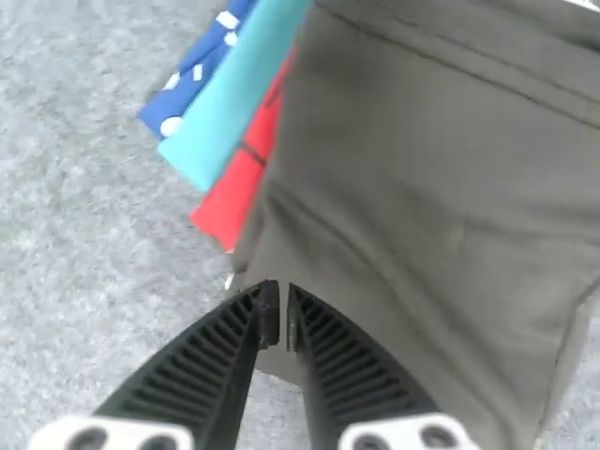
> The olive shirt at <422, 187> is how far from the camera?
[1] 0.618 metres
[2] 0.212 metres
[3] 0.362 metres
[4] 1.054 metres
[2] 0.212 metres
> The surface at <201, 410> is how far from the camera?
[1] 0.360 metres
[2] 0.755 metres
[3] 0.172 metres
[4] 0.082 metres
[4] 0.082 metres
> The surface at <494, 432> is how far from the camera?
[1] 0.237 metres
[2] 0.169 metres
[1] 0.237 metres
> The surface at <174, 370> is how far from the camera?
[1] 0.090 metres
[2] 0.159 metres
[1] 0.090 metres
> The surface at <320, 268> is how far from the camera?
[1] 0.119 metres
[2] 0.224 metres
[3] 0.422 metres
[2] 0.224 metres
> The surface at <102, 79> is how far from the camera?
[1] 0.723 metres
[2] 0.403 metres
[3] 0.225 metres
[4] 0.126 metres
[3] 0.225 metres
